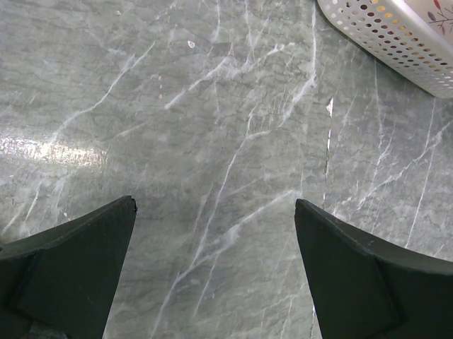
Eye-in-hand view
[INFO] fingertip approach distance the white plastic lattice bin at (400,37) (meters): 0.221
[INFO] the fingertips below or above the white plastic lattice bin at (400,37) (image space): below
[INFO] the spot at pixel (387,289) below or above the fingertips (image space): below
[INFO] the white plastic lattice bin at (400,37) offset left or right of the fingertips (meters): 0.191 to the right
